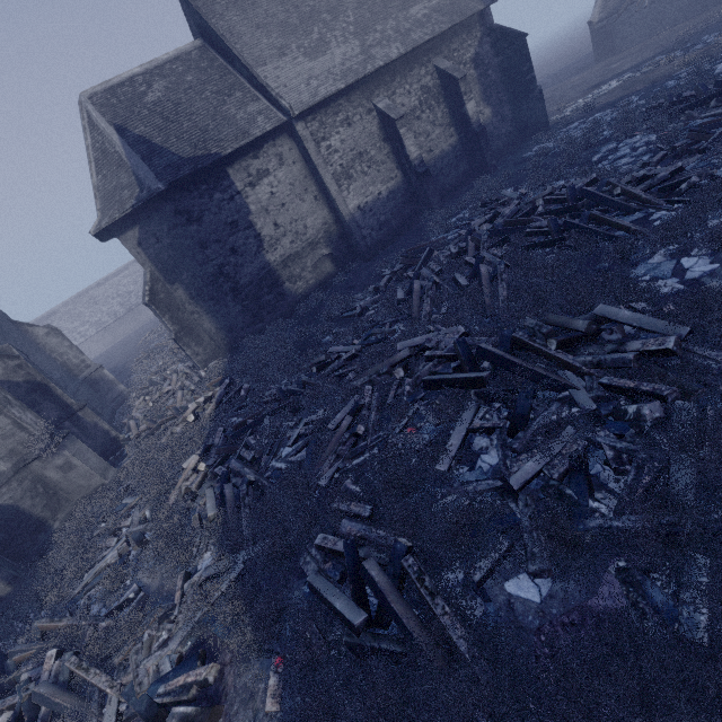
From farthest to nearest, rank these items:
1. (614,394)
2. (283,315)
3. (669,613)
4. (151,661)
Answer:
1. (283,315)
2. (151,661)
3. (614,394)
4. (669,613)

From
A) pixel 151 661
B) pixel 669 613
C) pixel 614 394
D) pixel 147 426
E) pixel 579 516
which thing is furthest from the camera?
pixel 147 426

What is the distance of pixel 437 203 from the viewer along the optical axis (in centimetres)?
1831

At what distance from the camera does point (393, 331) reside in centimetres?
1032

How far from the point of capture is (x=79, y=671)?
226 inches

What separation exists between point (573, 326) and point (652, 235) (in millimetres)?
3476

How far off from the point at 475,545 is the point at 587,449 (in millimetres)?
2020

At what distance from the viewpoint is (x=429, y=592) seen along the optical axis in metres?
4.06

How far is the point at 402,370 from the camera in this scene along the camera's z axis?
7.67 meters

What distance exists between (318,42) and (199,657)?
2175 centimetres

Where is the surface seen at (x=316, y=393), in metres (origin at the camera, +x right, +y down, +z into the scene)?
(-1.16, 0.84, 9.39)

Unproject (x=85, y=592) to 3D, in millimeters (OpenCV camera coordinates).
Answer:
(-6110, 5135, 7996)

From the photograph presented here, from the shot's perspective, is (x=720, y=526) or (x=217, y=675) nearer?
(x=720, y=526)

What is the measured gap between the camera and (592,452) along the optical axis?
4.75m

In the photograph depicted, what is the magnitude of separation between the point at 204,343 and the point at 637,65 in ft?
101

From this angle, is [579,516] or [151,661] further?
[151,661]

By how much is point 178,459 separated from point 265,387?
10.7ft

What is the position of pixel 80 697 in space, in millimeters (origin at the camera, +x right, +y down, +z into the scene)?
(-4338, 5211, 5586)

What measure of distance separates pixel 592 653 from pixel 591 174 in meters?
13.2

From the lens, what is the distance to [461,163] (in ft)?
65.5

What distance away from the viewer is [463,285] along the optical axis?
9391 mm

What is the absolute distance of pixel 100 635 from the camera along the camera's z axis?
6.16 m

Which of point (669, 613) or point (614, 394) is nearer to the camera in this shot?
point (669, 613)
